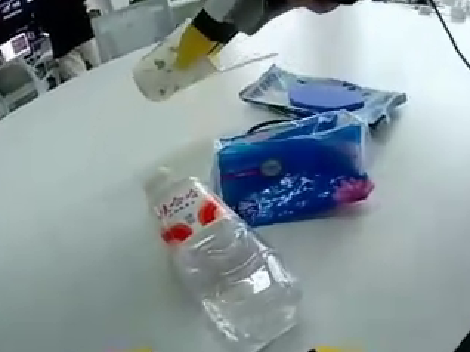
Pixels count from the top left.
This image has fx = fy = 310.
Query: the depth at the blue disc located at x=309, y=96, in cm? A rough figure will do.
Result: Around 40 centimeters.
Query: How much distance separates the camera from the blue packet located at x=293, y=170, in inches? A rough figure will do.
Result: About 10 inches from the camera.
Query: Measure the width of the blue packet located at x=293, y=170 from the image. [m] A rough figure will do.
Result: 0.13 meters or so.
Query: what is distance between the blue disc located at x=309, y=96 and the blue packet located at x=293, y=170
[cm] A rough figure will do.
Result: Roughly 19 centimeters in a straight line.
